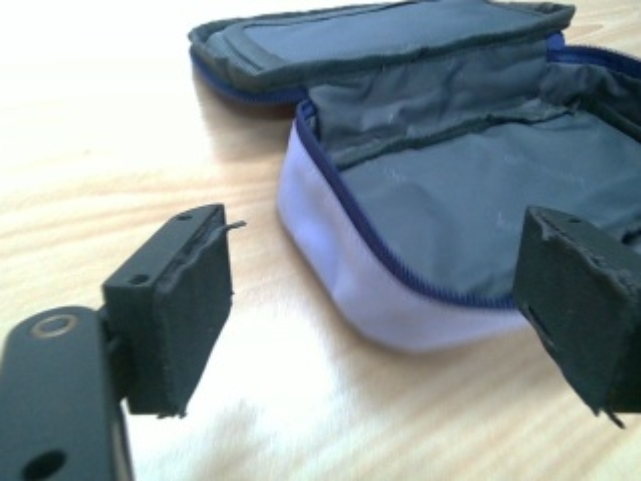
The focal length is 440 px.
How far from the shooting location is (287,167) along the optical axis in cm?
17.5

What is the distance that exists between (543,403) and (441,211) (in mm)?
87

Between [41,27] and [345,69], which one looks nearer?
[345,69]

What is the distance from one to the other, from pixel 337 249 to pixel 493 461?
8.9 centimetres

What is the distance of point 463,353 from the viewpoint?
163mm

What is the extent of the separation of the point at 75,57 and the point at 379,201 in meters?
0.181

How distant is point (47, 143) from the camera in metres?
0.199

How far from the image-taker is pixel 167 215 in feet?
0.603

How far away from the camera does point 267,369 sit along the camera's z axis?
151mm

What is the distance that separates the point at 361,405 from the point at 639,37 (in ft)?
1.312

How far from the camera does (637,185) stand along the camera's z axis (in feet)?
0.701

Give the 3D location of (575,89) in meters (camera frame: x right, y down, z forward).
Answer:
(0.155, -0.092, 0.253)

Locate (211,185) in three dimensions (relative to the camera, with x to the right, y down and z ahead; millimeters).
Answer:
(-48, -24, 196)

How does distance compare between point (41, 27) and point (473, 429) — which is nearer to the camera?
point (473, 429)

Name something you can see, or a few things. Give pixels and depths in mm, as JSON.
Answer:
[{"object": "pale outer wall", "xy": [363, 291], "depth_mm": 143}]

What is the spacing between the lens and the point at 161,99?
22.6cm

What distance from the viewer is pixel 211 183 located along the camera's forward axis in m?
0.197

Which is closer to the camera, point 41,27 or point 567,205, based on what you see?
point 567,205
